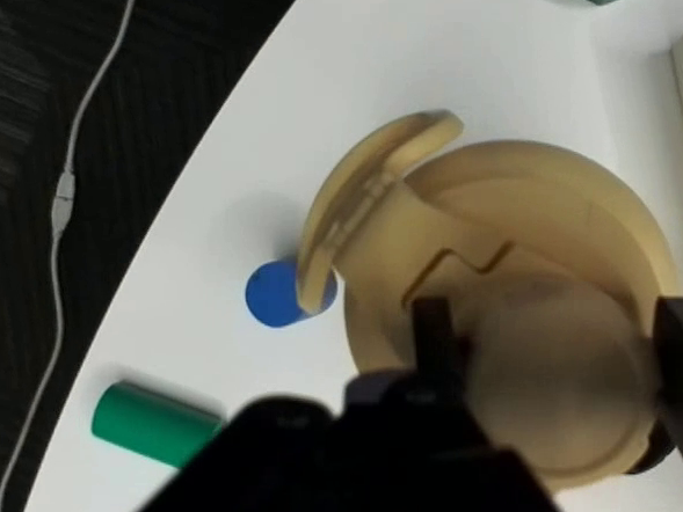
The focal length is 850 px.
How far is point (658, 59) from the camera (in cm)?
40.9
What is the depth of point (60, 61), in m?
1.288
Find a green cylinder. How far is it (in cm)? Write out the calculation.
Pixel: (143, 419)
Edges: (144, 454), (165, 397)
Apparent size = sqrt((165 - 144)**2 + (454 - 397)**2) = 61 px
Physical size ~ 3.0 cm
Depth = focal length * physical size / apparent size = 850 * 3.0 / 61 = 41.8 cm
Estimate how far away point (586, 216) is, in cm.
18.9
